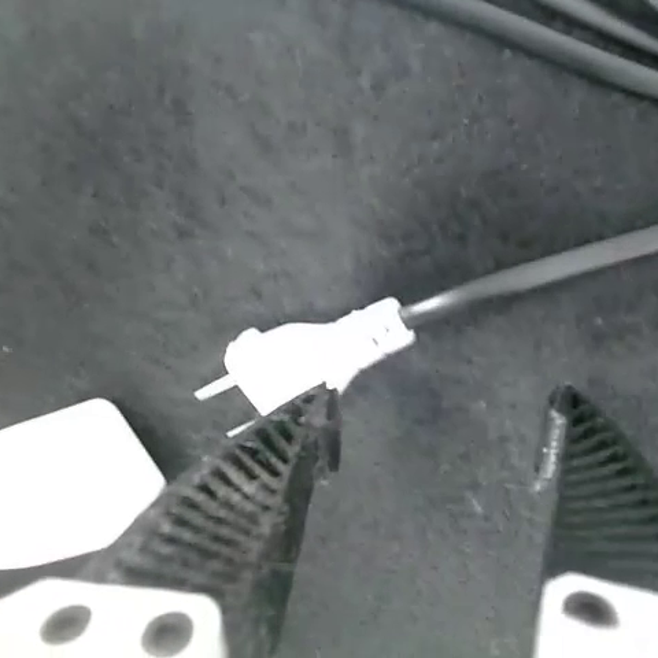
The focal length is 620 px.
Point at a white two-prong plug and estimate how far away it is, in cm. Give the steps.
Location: (306, 358)
Edges: (201, 388), (406, 326)
Span in pixels = √((406 − 201)² + (388 − 326)²) = 214 px
Actual span ≈ 5.1 cm
Depth = focal length × actual span ÷ span in pixels = 620 × 5.1 ÷ 214 = 14.8 cm
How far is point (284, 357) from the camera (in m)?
0.136
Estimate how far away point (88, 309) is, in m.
0.137
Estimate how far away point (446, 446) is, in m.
0.146
